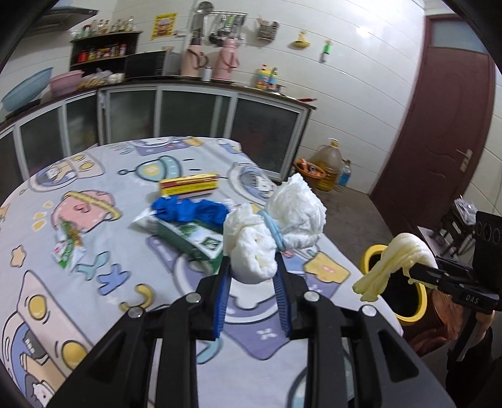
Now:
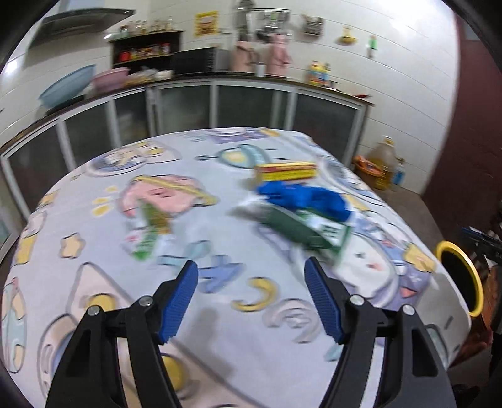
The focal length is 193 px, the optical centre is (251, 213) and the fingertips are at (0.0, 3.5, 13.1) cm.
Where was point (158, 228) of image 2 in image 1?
[74, 241]
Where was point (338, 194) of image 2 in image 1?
[226, 207]
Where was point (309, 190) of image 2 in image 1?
[194, 205]
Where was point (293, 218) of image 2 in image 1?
[174, 232]
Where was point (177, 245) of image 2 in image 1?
[87, 255]
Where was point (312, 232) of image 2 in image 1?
[191, 245]
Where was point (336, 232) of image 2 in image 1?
[216, 244]
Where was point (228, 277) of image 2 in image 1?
[118, 282]
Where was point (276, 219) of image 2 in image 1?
[163, 232]
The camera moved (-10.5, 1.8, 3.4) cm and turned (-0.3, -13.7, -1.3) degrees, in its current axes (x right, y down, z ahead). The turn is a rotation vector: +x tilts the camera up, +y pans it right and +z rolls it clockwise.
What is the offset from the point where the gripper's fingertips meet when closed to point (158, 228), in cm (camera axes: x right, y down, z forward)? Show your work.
Same point in image 1: (74, 241)
Lens distortion: too large to triangulate
Depth: about 25.5 cm
Right of the camera: about -13.3 cm
Down from the camera: about 2.1 cm
From the fingertips = (right, down, depth) - fingertips = (-13.3, 2.1, 25.5) - (0.0, 3.5, 13.1) = (-13.3, -1.4, 12.4) cm
Between the fingers? no
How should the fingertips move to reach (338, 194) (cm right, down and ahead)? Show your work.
Same point in image 1: (226, 207)
Lens distortion: too large to triangulate
Depth: about 28.1 cm
Right of the camera: about 13.8 cm
Down from the camera: about -3.0 cm
From the fingertips = (right, down, depth) - fingertips = (13.8, -3.0, 28.1) - (0.0, 3.5, 13.1) = (13.8, -6.5, 15.0) cm
Between the fingers? no
